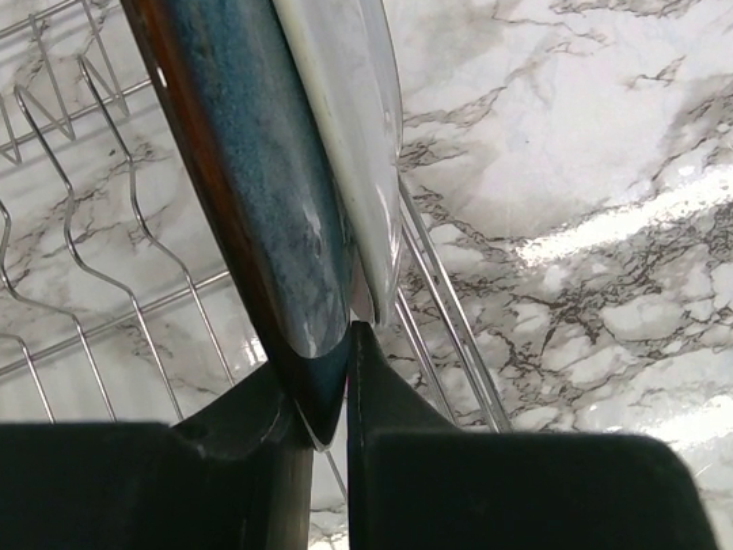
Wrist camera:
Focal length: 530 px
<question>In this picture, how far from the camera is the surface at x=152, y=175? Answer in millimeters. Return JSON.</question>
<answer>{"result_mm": 291}</answer>
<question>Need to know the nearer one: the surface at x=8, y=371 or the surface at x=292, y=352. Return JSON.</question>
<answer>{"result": "surface at x=292, y=352"}</answer>
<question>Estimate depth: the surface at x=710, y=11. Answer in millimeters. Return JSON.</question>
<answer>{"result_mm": 284}</answer>
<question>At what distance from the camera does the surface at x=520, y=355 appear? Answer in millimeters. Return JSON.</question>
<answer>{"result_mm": 276}</answer>
